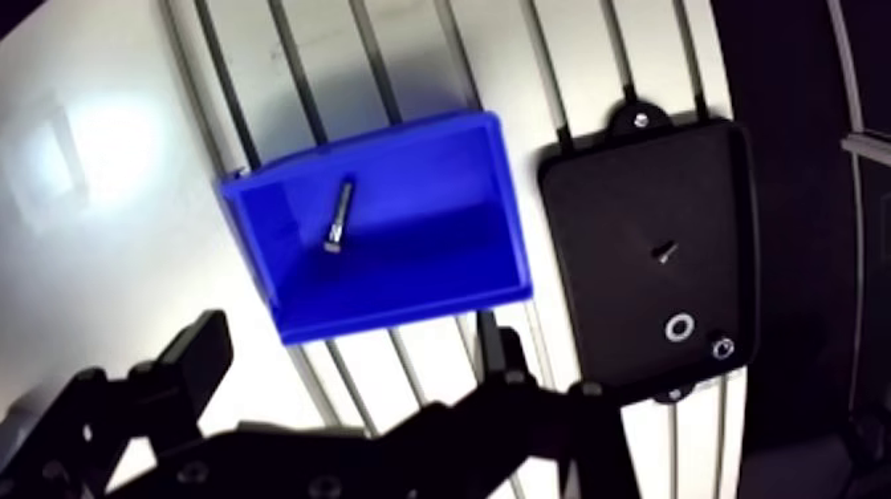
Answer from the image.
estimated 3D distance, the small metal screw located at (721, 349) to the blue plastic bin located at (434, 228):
25 cm
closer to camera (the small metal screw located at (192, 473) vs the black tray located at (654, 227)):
The small metal screw
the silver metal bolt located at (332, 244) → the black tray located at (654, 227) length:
22 cm
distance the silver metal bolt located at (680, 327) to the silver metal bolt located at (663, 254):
7 cm
